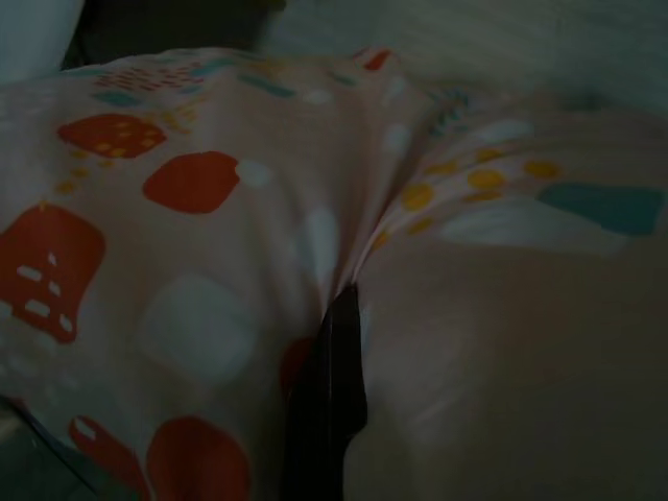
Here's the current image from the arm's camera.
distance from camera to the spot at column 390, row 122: 5.8 in
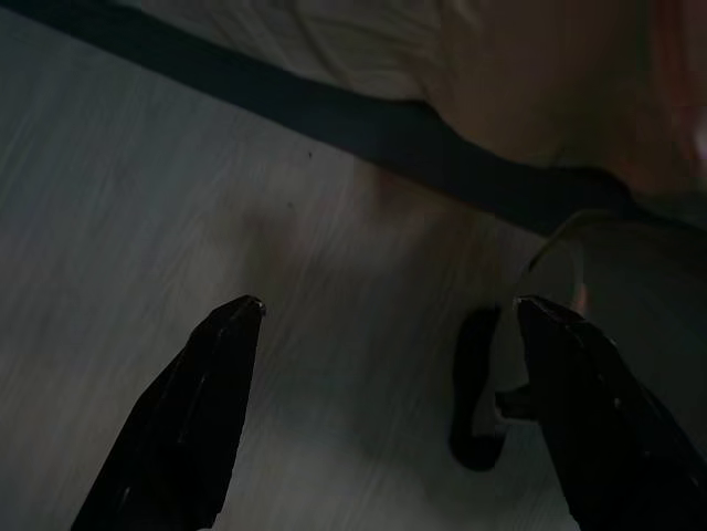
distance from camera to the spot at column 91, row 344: 21.8 in
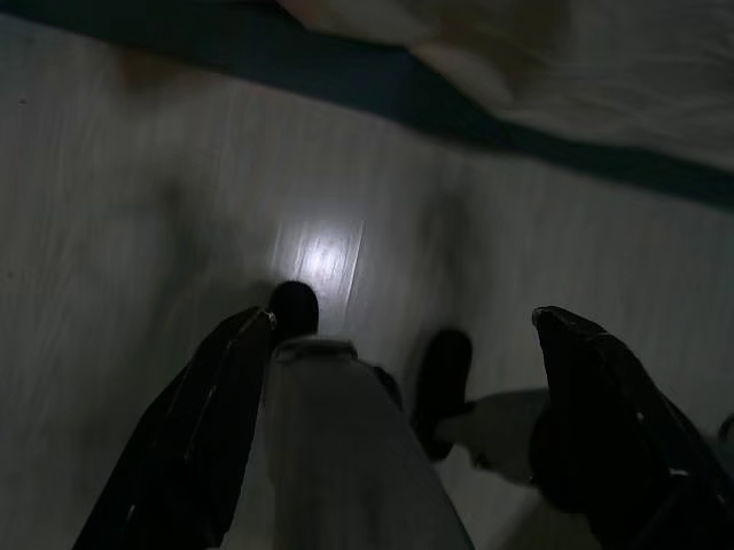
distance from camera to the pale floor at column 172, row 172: 21.7 in
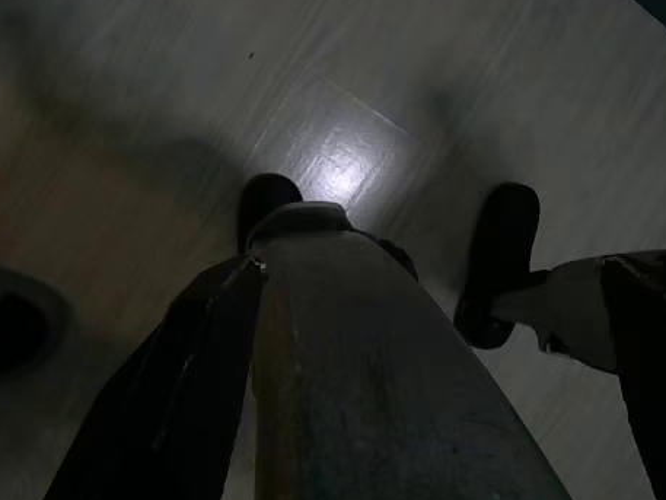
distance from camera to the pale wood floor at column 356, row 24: 22.1 in
